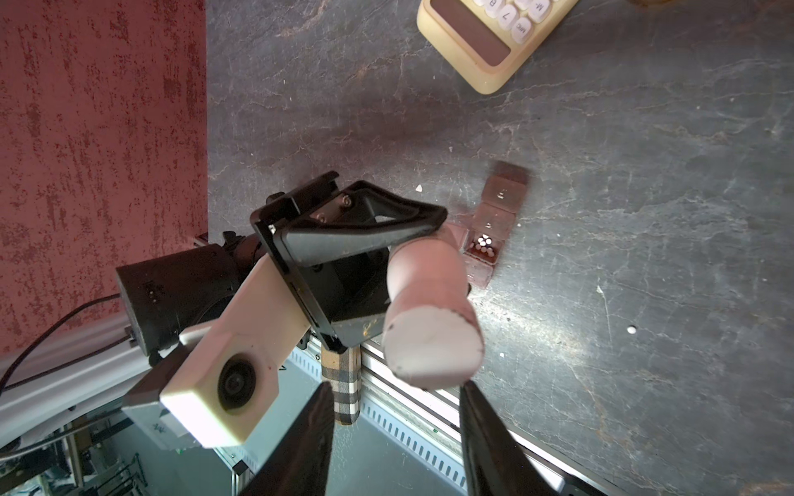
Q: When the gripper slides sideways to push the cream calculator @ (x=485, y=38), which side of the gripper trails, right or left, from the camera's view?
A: left
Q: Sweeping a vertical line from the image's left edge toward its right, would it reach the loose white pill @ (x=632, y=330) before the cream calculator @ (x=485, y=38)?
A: no
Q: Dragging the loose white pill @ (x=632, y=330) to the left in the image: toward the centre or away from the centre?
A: toward the centre
